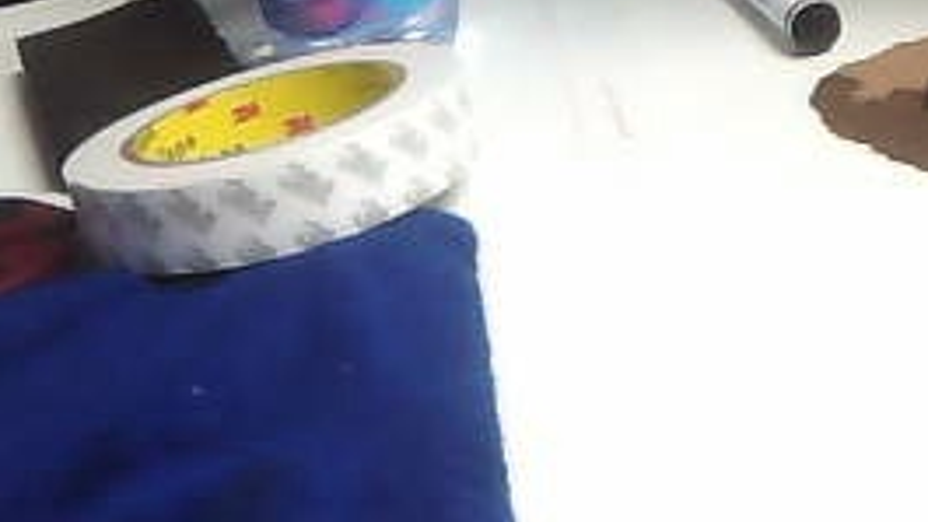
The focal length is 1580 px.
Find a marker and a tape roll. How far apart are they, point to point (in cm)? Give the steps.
Marker: at (803, 19), depth ~ 47.0 cm
Tape roll: at (274, 159), depth ~ 40.3 cm
Gap across the image ~ 15.7 cm
Depth gap = 47.0 - 40.3 = 6.7 cm
Straight-line distance = sqrt(gap across the image**2 + depth gap**2) = sqrt(15.7**2 + 6.7**2) = 17.1 cm
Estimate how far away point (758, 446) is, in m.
0.324
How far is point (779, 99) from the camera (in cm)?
44.6
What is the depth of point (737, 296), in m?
0.371
